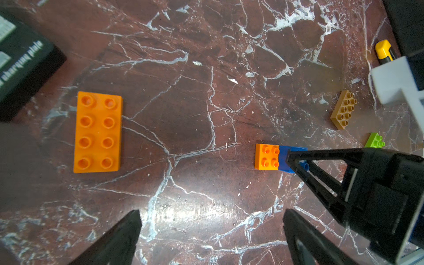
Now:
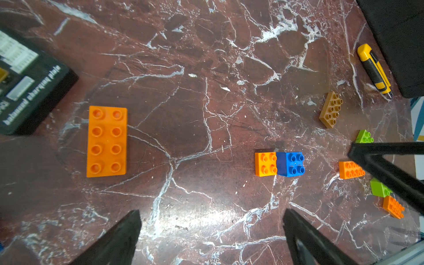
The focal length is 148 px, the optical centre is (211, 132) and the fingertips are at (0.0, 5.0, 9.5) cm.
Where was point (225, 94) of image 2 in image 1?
[232, 87]
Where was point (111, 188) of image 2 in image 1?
[102, 185]
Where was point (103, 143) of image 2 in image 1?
[93, 135]
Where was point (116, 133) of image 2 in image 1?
[108, 124]
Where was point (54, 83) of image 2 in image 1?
[35, 62]
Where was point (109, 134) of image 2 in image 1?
[100, 125]
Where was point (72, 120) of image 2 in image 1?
[58, 106]
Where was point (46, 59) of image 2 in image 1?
[24, 32]
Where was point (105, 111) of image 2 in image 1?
[96, 98]
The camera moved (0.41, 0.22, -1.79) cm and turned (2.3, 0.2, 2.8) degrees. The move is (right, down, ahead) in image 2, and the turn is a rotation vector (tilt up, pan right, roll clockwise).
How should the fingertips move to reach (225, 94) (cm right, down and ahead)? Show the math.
In image 1: (232, 87)
Lens distortion: small
Corrected for the turn = (232, 87) rotated by (-2.3, -0.2, -2.8) degrees = (229, 92)
Disparity in x = 229 - 225 = 4 px, too small to triangulate
Depth: about 21.0 cm
Right of the camera: about 2.1 cm
Down from the camera: about -5.0 cm
From the fingertips = (right, down, depth) - fingertips = (2.1, -5.0, 21.0) - (0.0, 5.0, 9.5) = (2.1, -10.0, 11.5) cm
If I closed now, would that point be between the fingertips? no
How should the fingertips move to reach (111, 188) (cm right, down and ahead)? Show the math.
In image 1: (102, 185)
Lens distortion: small
Corrected for the turn = (102, 185) rotated by (-2.3, -0.2, -2.8) degrees = (102, 197)
Disparity in x = 102 - 111 = -9 px, too small to triangulate
Depth: about 15.2 cm
Right of the camera: about -10.2 cm
Down from the camera: about 5.4 cm
From the fingertips = (right, down, depth) - fingertips = (-10.2, 5.4, 15.2) - (0.0, 5.0, 9.5) = (-10.2, 0.4, 5.7) cm
If I closed now, would that point be between the fingertips? no
